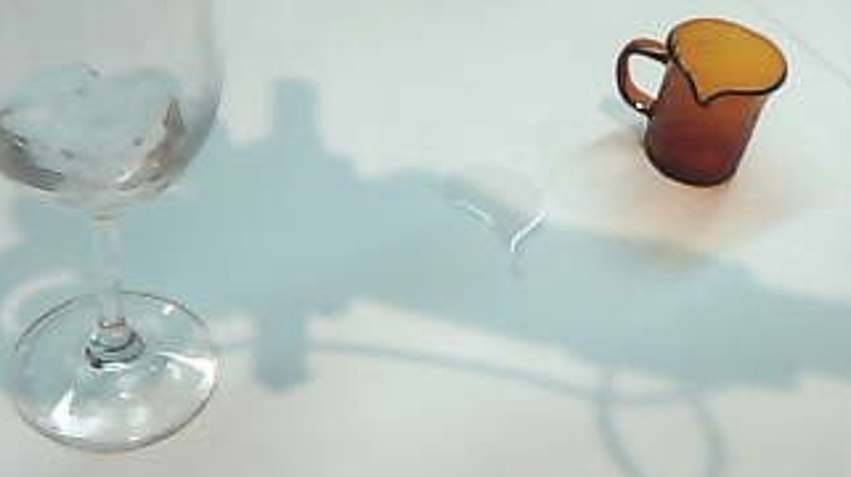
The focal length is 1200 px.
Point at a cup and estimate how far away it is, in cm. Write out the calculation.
Position in the image: (722, 64)
Endpoints: (650, 159), (726, 23)
Span in pixels = √((726 − 650)² + (159 − 23)²) = 156 px
Real span ≈ 7.7 cm
Distance = focal length × real span / span in pixels = 1200 × 7.7 / 156 = 59.2 cm
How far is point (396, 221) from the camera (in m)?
0.541
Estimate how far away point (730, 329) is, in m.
0.533
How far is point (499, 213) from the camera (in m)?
0.557
